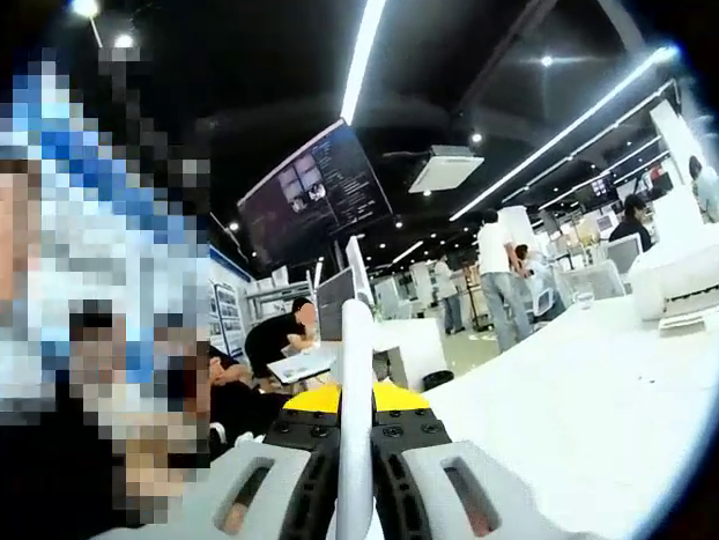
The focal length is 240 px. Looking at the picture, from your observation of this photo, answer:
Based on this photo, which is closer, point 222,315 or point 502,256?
point 502,256

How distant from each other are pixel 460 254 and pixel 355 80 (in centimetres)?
460.4

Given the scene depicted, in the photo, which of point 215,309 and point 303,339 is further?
point 215,309

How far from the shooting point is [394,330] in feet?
7.26

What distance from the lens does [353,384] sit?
9.0cm

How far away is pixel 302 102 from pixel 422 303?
4308 millimetres

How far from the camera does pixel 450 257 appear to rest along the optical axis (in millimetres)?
5207

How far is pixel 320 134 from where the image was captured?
716mm

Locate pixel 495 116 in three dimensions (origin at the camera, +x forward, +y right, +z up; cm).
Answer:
(232.7, 176.7, 200.8)

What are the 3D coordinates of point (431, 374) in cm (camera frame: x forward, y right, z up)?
(190.7, 62.9, -89.8)

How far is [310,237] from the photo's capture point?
83.2cm

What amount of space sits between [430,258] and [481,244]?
2765mm

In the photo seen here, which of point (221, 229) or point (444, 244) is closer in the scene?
point (221, 229)

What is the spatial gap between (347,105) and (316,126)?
67.8cm

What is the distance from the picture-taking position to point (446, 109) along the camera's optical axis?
2231 millimetres

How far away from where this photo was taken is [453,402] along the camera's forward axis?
1.478 feet

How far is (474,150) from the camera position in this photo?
9.614 feet

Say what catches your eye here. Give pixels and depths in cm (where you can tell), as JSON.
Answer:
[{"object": "thin white blade", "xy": [354, 422], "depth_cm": 7.8}, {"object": "white desk", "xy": [586, 387]}]
